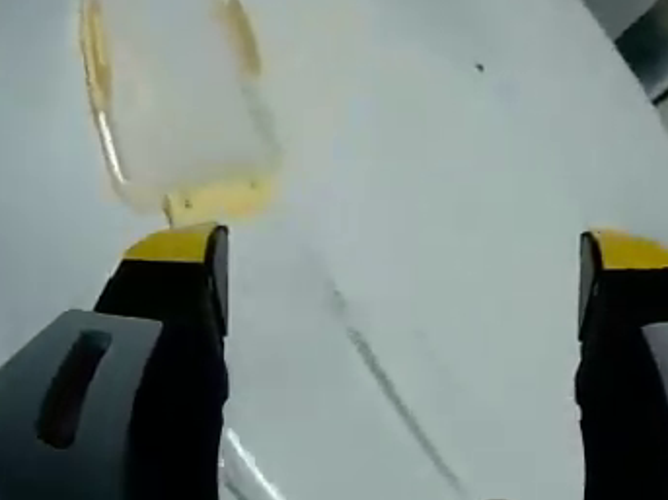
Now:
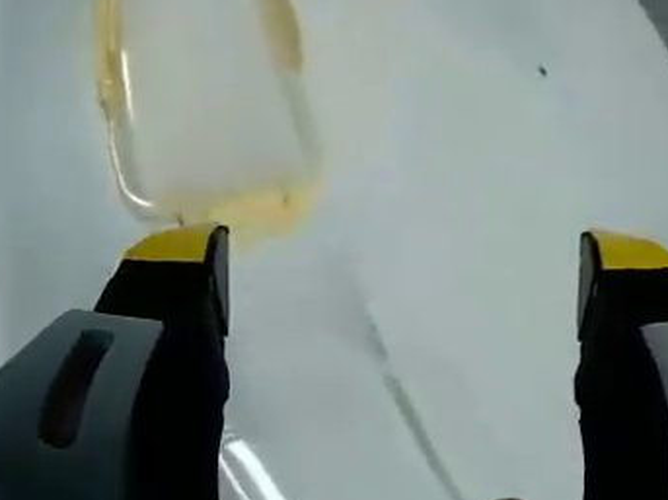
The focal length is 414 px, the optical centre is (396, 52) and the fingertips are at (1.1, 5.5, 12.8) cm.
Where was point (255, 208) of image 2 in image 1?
[227, 192]
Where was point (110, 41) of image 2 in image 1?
[99, 56]
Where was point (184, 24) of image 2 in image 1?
[156, 38]
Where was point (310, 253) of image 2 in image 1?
[279, 232]
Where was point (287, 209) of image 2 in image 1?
[254, 192]
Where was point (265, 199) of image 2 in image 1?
[235, 185]
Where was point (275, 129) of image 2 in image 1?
[240, 126]
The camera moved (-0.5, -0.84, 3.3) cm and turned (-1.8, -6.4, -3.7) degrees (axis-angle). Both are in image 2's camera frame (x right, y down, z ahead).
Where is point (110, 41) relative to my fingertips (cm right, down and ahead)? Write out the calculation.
In image 1: (99, 56)
Lens distortion: too large to triangulate
Depth ≈ 17.9 cm
Right of the camera ≈ -15.0 cm
Down from the camera ≈ -0.6 cm
Offset = (right, down, depth) − fingertips = (-15.0, -0.6, 17.9) − (1.1, 5.5, 12.8) = (-16.1, -6.1, 5.1) cm
Would the fingertips close on that exact spot? no
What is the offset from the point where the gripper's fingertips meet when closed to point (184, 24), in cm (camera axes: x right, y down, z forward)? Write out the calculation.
In image 1: (156, 38)
Lens distortion: too large to triangulate
Depth ≈ 21.1 cm
Right of the camera ≈ -11.9 cm
Down from the camera ≈ -1.6 cm
Offset = (right, down, depth) − fingertips = (-11.9, -1.6, 21.1) − (1.1, 5.5, 12.8) = (-13.0, -7.1, 8.3) cm
Would the fingertips close on that exact spot? no
